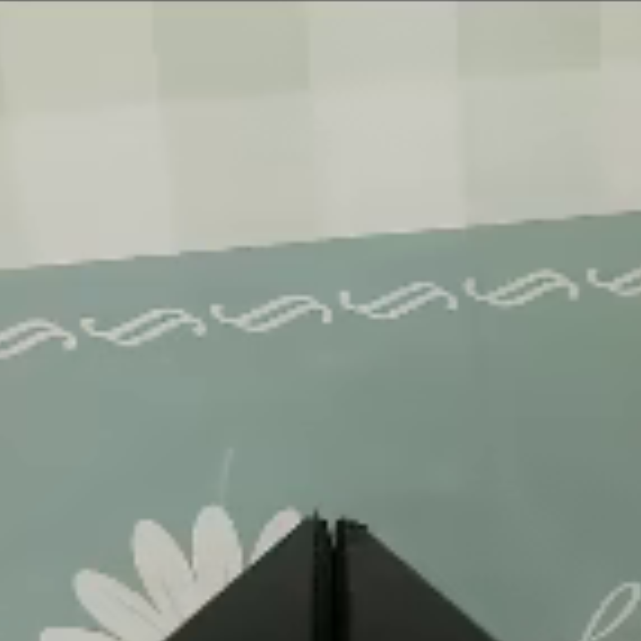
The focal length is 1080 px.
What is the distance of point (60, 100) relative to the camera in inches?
11.19

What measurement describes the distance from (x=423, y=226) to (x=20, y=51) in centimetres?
11.4

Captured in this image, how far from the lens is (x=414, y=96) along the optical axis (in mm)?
290

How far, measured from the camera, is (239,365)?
0.30m

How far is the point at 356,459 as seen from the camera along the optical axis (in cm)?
30.4

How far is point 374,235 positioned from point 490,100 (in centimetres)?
4.7

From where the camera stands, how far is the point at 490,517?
0.31 meters

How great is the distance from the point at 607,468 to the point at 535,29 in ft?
0.41

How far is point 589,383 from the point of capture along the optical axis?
0.30m

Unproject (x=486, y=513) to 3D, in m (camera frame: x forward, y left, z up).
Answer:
(0.309, -0.048, -0.056)

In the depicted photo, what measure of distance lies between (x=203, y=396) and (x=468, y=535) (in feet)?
0.28

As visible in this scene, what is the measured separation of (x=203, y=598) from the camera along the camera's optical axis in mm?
307

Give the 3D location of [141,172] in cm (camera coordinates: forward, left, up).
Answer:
(28.8, 4.7, 3.9)

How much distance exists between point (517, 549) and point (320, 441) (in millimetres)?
67

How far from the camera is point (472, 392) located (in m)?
0.30

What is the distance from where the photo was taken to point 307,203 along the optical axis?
29.3 centimetres

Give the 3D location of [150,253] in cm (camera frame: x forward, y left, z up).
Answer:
(29.2, 4.6, 1.8)
